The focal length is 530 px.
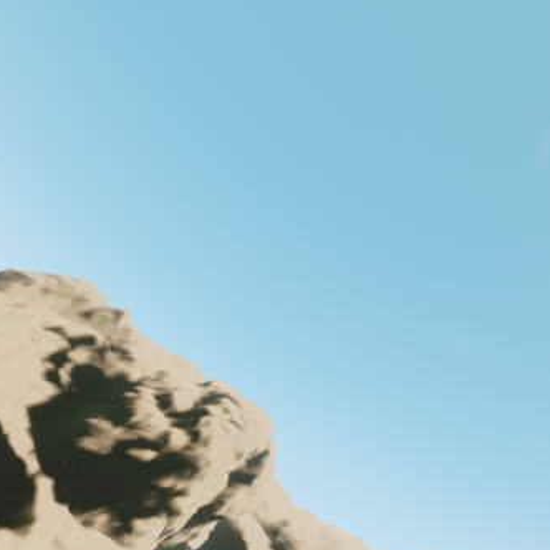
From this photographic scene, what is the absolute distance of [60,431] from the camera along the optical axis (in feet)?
148

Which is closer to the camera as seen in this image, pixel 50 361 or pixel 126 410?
pixel 126 410

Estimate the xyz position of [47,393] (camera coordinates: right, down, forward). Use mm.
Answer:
(-19969, 10738, 50177)

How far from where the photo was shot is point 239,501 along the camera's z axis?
53052 mm

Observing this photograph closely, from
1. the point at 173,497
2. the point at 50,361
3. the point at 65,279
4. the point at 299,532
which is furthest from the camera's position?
the point at 299,532

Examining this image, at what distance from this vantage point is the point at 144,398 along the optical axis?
49802 millimetres

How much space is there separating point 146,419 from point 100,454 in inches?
181

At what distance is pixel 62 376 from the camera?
2038 inches

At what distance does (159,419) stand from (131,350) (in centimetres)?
1077

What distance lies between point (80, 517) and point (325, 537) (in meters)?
41.6

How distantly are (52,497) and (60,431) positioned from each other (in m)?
5.35

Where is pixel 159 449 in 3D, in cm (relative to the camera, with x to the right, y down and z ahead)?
(-942, 1491, 4627)

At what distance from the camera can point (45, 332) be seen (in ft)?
179

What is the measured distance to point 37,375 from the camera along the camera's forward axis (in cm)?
5069

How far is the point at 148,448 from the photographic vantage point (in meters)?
45.9

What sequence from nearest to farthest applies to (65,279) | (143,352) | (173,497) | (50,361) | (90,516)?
(90,516), (173,497), (50,361), (143,352), (65,279)

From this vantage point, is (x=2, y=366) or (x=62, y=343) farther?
(x=62, y=343)

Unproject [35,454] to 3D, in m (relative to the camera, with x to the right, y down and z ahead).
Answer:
(-17.92, 13.84, 42.90)

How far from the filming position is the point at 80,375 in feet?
174

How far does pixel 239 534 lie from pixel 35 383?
32.8 metres

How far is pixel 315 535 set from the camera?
72.5m

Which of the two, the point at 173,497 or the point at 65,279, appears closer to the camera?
the point at 173,497

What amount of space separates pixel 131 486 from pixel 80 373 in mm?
13252
